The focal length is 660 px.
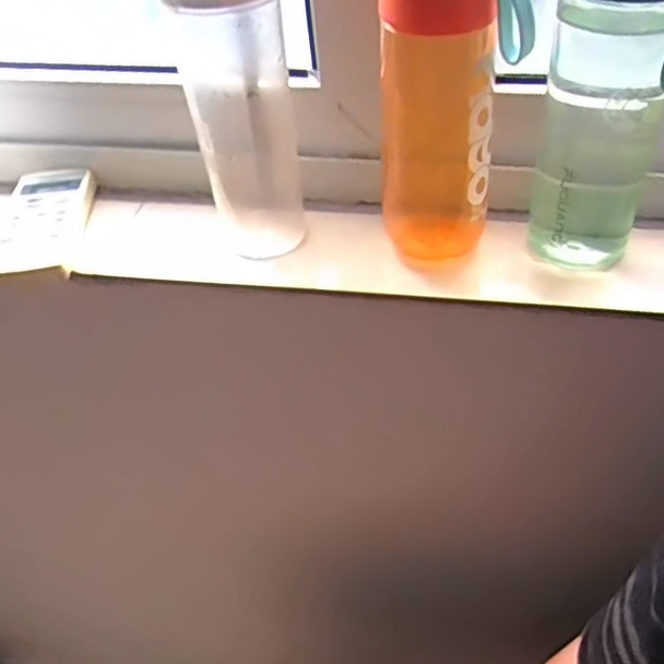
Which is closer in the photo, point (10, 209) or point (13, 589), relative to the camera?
point (10, 209)

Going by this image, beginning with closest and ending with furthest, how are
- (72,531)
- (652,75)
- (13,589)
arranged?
(652,75), (72,531), (13,589)

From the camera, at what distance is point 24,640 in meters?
1.032

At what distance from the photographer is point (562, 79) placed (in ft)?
1.498

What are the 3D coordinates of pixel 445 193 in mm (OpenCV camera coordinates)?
(84, -100, 488)

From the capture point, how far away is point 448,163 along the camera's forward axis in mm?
477

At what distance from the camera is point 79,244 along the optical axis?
0.494 metres

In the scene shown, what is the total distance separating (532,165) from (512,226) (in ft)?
0.143

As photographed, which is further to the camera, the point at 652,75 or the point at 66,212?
the point at 66,212

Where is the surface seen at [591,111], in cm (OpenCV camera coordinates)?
(16.6, -14.0, 42.3)

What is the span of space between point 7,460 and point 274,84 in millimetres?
572

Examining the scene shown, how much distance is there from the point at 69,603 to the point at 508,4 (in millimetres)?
949

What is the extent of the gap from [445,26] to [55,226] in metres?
0.302

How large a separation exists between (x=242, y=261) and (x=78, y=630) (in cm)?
78.5

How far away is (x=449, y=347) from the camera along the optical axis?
1.614 feet

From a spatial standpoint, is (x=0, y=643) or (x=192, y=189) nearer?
(x=192, y=189)

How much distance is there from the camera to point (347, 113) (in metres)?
0.495

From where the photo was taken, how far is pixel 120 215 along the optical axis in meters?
0.528

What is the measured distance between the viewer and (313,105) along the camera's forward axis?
500 millimetres

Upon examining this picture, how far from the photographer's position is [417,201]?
1.597ft

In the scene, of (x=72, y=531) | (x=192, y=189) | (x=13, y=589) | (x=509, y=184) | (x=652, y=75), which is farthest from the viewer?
(x=13, y=589)

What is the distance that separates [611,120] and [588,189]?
0.050m

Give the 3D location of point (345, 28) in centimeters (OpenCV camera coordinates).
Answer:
(1.2, -21.5, 49.4)
